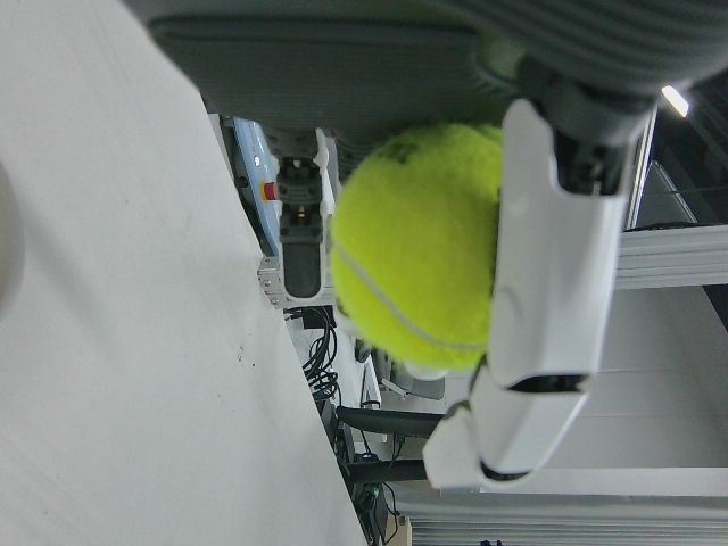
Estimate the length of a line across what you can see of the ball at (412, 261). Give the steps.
Physical size ≈ 5.3 cm
Edges: (405, 366), (421, 127)
Apparent size = √((421 − 405)² + (366 − 127)²) = 240 px
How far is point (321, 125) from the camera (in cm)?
9.9
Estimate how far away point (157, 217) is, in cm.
45.7
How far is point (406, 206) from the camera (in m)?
0.100
